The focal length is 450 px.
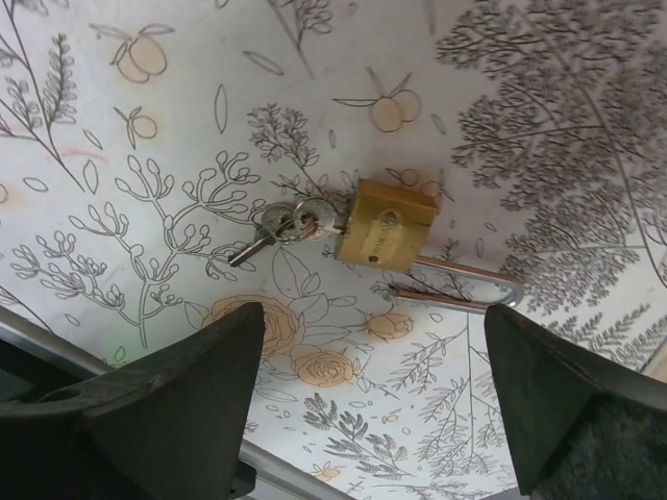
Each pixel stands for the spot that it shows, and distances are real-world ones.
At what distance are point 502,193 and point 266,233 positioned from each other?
0.082 metres

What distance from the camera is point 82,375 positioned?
204 millimetres

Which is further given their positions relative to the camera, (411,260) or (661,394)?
(411,260)

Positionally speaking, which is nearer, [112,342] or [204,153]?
[204,153]

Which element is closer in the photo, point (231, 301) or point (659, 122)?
point (659, 122)

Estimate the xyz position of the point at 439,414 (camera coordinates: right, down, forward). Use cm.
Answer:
(5.7, 8.8, 23.5)

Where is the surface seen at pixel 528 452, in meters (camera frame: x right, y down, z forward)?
(0.046, 0.048, 0.101)

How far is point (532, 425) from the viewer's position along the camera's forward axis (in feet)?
0.324

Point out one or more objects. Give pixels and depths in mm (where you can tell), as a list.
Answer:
- key ring (290, 224)
- open steel shackle (462, 283): 175 mm
- brass padlock (387, 225): 142 mm

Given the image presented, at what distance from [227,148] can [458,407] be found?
17.7 centimetres

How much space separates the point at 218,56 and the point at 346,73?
3.4 cm

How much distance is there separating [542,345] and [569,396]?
19 mm

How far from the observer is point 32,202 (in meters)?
0.151

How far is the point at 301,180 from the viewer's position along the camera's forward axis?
0.146 meters

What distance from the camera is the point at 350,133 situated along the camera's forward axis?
13.6 cm

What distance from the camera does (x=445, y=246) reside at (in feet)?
0.535

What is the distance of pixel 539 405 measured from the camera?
0.094 meters

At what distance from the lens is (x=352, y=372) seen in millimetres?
210
